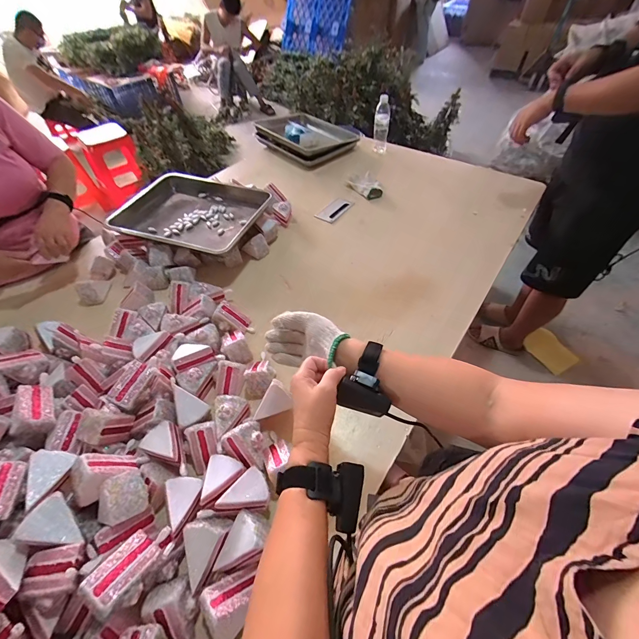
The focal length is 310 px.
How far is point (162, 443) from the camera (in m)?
0.57
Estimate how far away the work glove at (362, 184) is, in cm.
124.1
